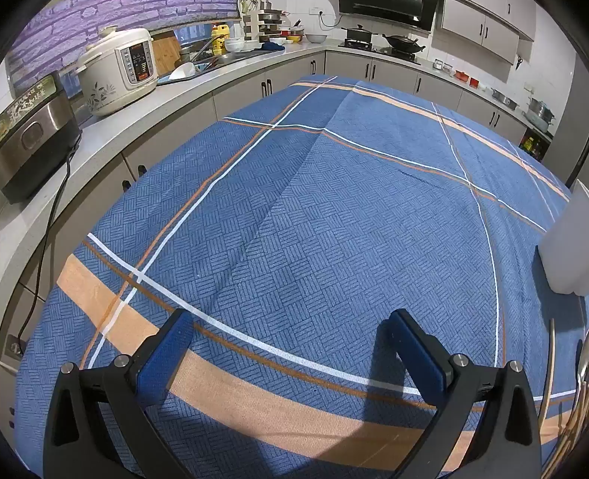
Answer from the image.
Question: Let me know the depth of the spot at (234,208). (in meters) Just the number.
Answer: 0.150

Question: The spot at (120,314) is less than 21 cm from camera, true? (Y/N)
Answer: Y

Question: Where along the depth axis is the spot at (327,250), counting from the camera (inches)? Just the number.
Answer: 5.2

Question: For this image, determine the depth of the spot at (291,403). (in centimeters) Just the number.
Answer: 8.3

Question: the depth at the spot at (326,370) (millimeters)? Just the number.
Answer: 93

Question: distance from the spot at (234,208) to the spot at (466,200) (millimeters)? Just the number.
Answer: 203

